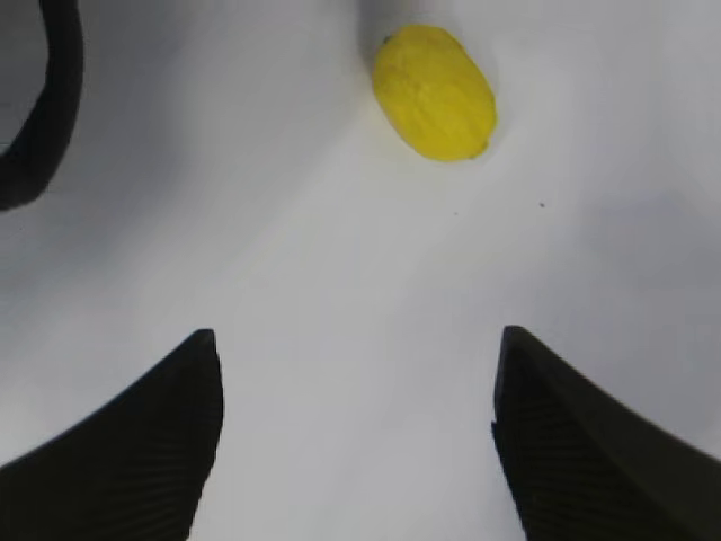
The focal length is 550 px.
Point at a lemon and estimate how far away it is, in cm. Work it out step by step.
Location: (435, 92)
Edges: (392, 35), (477, 155)
Size in the image = sqrt((477 - 392)^2 + (155 - 35)^2) = 147 px
True size ≈ 6.6 cm
Distance from the camera = focal length * true size / size in the image = 550 * 6.6 / 147 = 24.7 cm
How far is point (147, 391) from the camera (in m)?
0.090
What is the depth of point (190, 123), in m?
0.257
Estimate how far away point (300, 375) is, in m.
0.284
